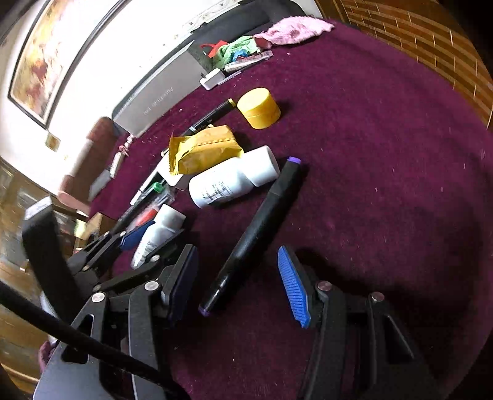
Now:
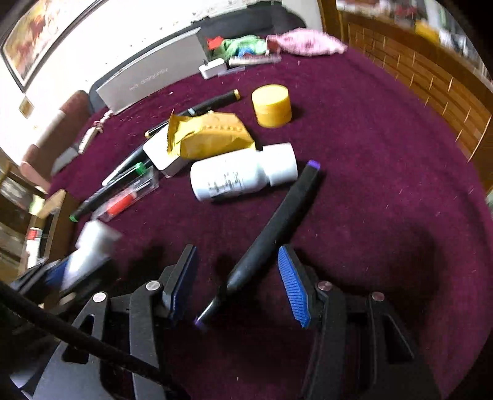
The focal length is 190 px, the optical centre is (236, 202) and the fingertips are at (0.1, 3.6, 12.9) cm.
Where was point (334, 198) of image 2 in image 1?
[318, 189]
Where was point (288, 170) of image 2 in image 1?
[267, 171]
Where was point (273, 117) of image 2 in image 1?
[261, 119]
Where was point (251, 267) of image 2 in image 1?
[239, 263]
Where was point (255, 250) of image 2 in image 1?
[241, 248]
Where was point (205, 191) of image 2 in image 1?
[201, 200]
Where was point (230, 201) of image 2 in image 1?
[227, 205]
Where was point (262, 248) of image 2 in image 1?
[246, 245]
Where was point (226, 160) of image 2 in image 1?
[215, 171]
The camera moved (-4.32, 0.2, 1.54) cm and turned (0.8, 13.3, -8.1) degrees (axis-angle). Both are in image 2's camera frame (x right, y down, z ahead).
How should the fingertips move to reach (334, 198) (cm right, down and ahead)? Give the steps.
Same point in image 1: (318, 189)
Lens distortion: small
Corrected for the turn = (318, 189) rotated by (-0.8, -13.3, 8.1) degrees = (270, 200)
Parallax in x = 270 - 334 = -64 px
Pixels from centre = 270 - 236 = 34 px
Depth = (focal length * move right - pixels from centre * move ahead) / parallax = (190 * (-4.32) - 34 * 1.54) / (-64) = (-820.8 - 52.36) / (-64) = -873.16 / (-64) = 13.6 cm
Right of the camera ≈ 7.7 cm
Down from the camera ≈ -0.3 cm
Offset = (right, down, depth) - fingertips = (7.7, -0.3, 13.6) - (0.1, 3.6, 12.9) = (7.6, -3.9, 0.7) cm
Would closing now pinch that exact spot? no
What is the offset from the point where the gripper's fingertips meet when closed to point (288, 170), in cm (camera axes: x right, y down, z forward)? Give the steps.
Same point in image 1: (267, 171)
Lens distortion: small
Corrected for the turn = (267, 171) rotated by (-0.8, -13.3, 8.1) degrees = (227, 176)
Parallax in x = 227 - 288 = -61 px
Pixels from centre = 227 - 236 = -9 px
Depth = (focal length * move right - pixels from centre * move ahead) / parallax = (190 * (-4.32) - (-9) * 1.54) / (-61) = (-820.8 - (-13.86)) / (-61) = -806.94 / (-61) = 13.2 cm
Right of the camera = (x - centre x) * depth / focal length = (288 - 236) * 13.2 / 190 = 3.6 cm
Down from the camera = (y - centre y) * depth / focal length = (170 - 202) * 13.2 / 190 = -2.2 cm
Offset = (right, down, depth) - fingertips = (3.6, -2.2, 13.2) - (0.1, 3.6, 12.9) = (3.5, -5.8, 0.3) cm
Would closing now pinch that exact spot? no
